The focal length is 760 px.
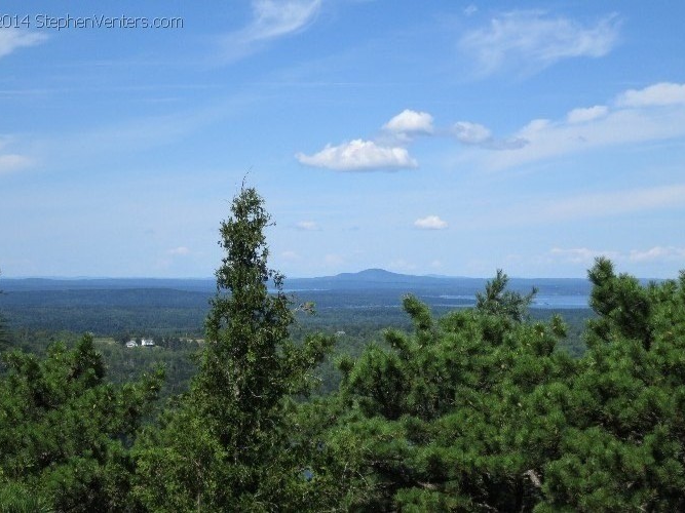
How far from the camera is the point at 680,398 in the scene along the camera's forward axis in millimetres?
8614

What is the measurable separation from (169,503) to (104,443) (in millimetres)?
4885

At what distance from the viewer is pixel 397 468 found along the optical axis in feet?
36.6

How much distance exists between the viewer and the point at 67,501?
12250mm

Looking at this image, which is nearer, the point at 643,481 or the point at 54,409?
the point at 643,481

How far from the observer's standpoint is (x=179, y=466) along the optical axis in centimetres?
838

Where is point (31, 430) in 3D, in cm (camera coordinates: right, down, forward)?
(-514, 288, 1253)

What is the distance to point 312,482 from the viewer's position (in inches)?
355

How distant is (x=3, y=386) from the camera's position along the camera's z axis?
13.8 metres

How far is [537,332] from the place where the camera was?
10.9 metres

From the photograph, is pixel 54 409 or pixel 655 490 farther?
pixel 54 409

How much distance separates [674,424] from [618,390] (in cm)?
74

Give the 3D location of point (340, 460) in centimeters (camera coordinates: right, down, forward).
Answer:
(-3, 251, 929)

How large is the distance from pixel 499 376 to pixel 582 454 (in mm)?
2214

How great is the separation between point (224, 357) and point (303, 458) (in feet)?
5.29

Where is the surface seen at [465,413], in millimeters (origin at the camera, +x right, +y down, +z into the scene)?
(1729, 2212, 10586)

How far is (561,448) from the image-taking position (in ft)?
30.0

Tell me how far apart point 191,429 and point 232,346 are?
3.42 feet

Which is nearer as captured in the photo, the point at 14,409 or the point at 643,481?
the point at 643,481

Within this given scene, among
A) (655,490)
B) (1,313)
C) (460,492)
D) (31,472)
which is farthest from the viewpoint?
(31,472)

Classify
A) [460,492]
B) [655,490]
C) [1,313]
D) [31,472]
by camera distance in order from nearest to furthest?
1. [1,313]
2. [655,490]
3. [460,492]
4. [31,472]

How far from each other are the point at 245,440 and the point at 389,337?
383 cm

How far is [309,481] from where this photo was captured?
9.07 meters
